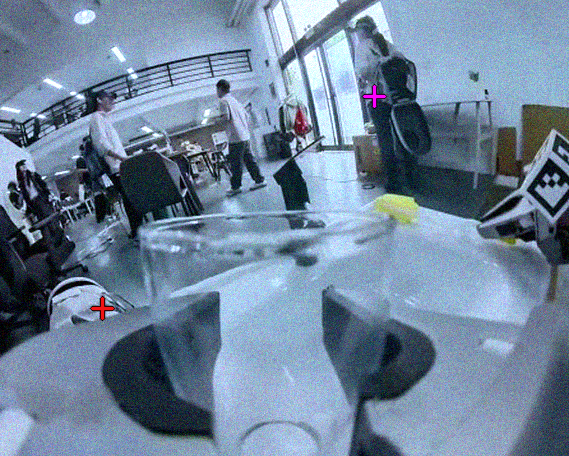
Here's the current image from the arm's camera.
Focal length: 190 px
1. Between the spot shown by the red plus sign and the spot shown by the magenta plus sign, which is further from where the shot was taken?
The spot shown by the magenta plus sign.
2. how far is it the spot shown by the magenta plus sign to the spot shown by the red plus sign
7.0 ft.
